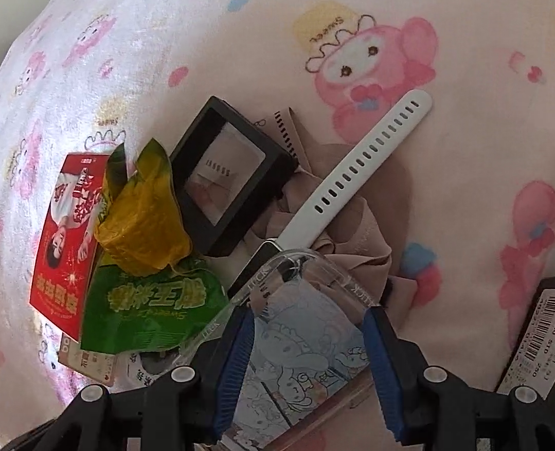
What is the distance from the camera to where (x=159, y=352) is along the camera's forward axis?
0.17 m

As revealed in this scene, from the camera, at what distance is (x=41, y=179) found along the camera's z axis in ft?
0.79

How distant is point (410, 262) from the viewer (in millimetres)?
136

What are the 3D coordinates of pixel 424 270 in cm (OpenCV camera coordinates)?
(6.7, 2.1, 13.3)

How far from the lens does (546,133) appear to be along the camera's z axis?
119 millimetres

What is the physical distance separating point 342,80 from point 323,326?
131 millimetres

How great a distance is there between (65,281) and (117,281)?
0.06m

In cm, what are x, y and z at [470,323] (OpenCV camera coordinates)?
(8.9, 4.6, 12.2)

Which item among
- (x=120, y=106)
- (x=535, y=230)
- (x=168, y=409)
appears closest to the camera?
(x=168, y=409)

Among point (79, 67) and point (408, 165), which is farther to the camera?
point (79, 67)

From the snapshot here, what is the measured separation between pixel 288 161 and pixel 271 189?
0.02 meters

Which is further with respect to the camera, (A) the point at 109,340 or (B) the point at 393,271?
(A) the point at 109,340

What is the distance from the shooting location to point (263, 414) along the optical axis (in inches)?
5.17

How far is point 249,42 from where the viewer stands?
0.622 feet

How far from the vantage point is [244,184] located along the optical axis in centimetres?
16.8

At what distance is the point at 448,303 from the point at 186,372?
0.377 feet

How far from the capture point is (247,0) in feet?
0.65

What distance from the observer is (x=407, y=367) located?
0.07 metres

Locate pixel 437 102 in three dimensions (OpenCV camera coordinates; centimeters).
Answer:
(8.2, -6.5, 14.3)

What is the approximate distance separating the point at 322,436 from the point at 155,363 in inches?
4.28

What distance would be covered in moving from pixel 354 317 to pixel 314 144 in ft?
0.30

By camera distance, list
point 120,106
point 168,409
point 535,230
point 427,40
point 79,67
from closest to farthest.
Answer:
point 168,409 → point 535,230 → point 427,40 → point 120,106 → point 79,67

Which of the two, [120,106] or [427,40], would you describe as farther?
[120,106]
